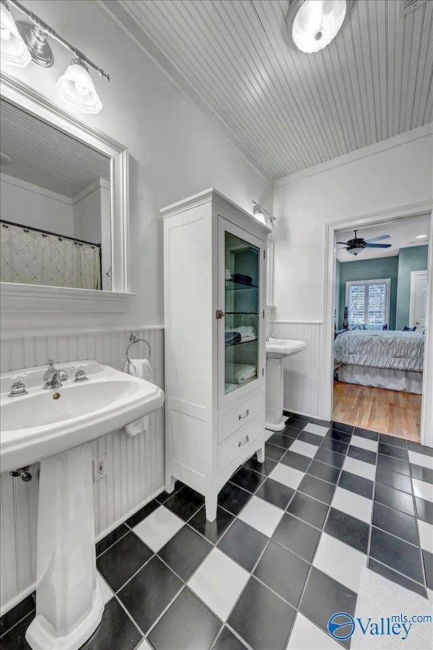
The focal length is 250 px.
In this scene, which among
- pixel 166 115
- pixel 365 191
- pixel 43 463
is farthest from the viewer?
pixel 365 191

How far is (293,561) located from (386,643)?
38cm

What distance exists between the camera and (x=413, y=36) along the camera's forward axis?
4.72ft

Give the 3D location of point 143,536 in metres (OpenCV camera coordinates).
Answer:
(-0.39, 1.13, 1.31)

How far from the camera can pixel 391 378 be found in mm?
3822

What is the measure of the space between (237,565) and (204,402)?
75 cm

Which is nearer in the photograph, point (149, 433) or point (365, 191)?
point (149, 433)

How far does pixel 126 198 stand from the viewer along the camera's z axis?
133 centimetres

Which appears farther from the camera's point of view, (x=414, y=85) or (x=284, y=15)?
(x=414, y=85)

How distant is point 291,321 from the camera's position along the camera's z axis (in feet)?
9.62

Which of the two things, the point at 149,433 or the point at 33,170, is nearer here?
the point at 33,170

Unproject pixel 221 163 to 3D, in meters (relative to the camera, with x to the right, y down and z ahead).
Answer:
(0.04, -1.40, 2.13)

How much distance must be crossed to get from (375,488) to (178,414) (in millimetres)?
1445

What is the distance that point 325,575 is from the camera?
1.12 meters

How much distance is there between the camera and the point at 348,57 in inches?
60.8

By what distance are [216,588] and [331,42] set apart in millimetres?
2924

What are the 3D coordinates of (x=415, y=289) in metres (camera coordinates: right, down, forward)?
(4.80, -0.86, 5.92)

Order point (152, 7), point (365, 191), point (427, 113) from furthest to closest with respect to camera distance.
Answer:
point (365, 191), point (427, 113), point (152, 7)

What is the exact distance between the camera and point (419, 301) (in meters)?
5.88

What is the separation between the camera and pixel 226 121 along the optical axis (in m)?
2.07

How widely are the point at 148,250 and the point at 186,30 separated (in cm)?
125

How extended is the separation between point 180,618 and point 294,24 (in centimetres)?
287

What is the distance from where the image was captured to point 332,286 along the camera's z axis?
2656 mm
